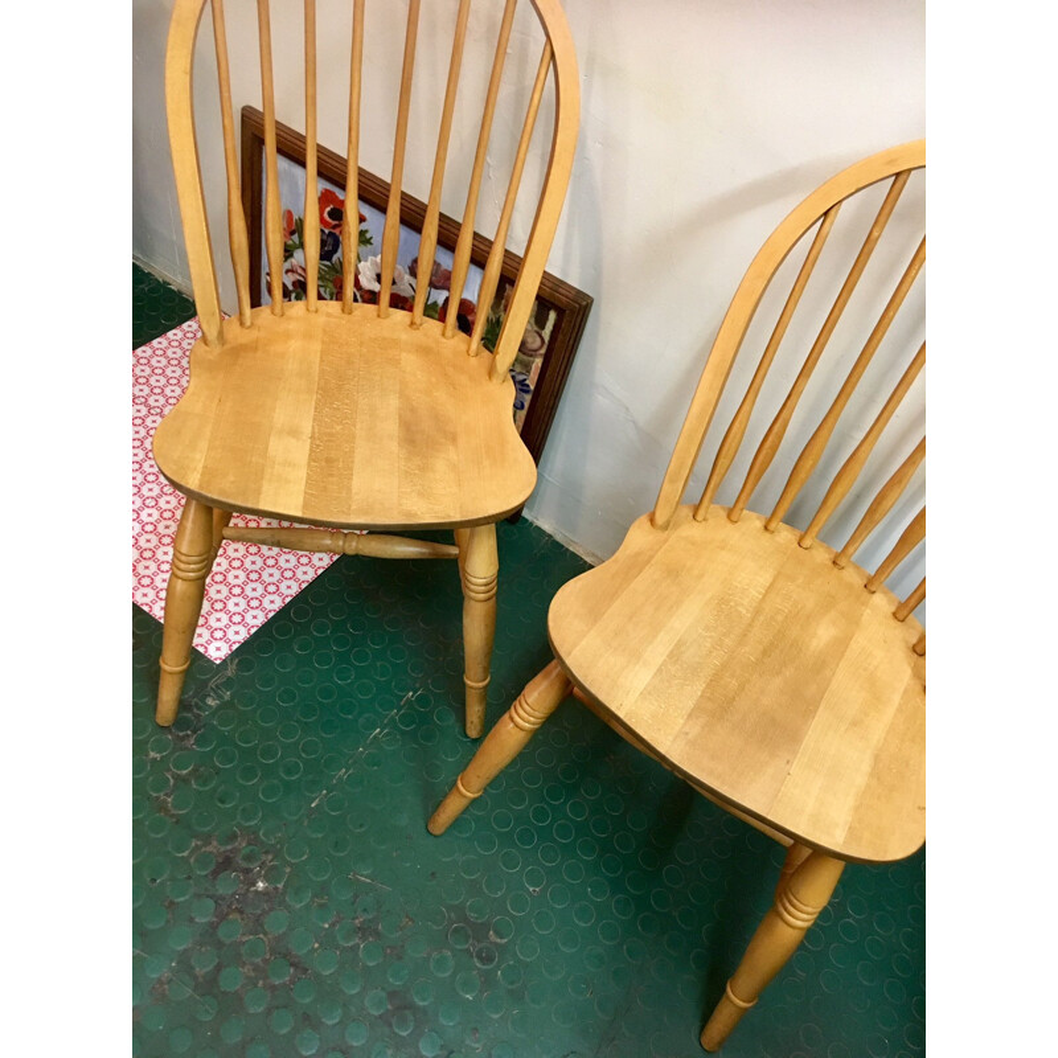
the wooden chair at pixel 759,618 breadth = 0.38 meters
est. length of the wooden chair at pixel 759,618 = 0.90 meters
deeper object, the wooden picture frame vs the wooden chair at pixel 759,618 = the wooden picture frame
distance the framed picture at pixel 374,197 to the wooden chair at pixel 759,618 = 0.77 meters
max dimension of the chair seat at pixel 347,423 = 0.38 meters
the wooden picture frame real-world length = 0.52 meters
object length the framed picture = 0.52 meters
